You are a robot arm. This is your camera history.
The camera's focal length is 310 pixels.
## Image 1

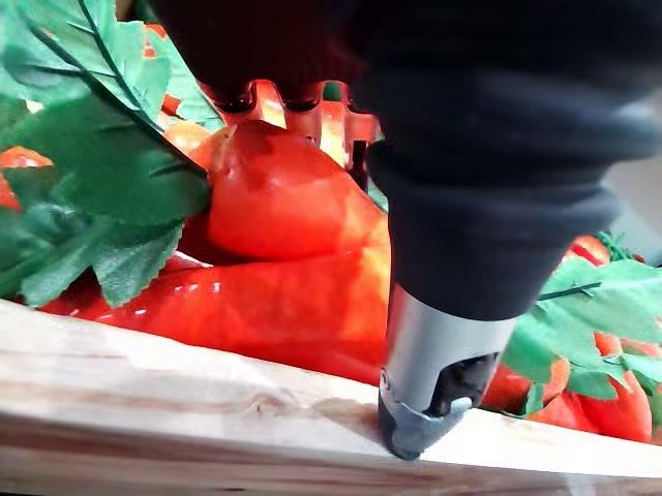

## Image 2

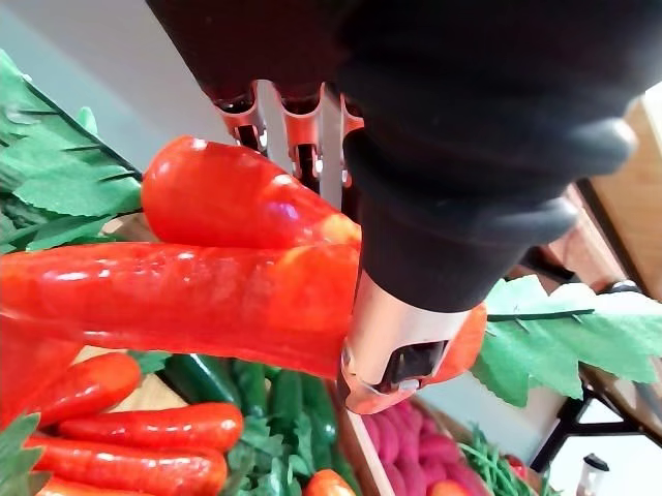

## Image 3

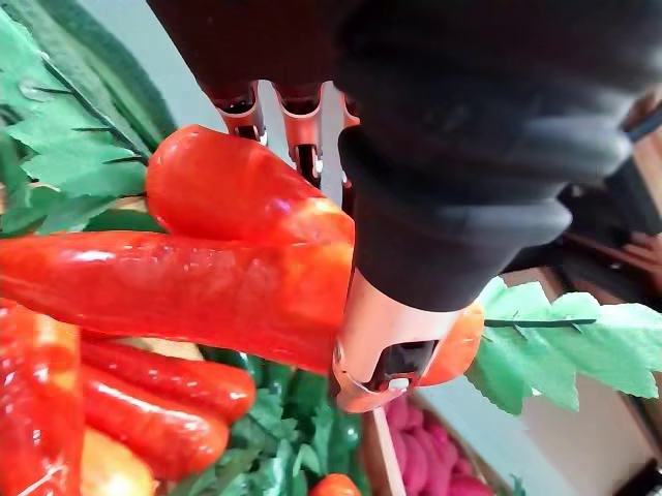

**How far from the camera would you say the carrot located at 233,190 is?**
about 0.121 m

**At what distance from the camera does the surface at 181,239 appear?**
about 0.123 m

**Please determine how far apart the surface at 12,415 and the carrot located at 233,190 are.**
about 0.126 m

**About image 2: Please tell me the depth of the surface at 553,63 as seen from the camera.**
about 0.041 m

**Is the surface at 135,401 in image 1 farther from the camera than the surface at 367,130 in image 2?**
yes

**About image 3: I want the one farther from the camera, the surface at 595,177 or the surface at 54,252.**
the surface at 54,252

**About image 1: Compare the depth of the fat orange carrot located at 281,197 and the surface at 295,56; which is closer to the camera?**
the surface at 295,56

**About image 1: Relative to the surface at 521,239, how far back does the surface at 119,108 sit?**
about 0.047 m

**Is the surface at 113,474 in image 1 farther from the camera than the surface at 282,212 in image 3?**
no

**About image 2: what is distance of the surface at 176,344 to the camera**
about 0.119 m

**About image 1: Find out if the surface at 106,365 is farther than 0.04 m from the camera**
yes

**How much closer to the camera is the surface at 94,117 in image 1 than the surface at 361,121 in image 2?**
0.029 m

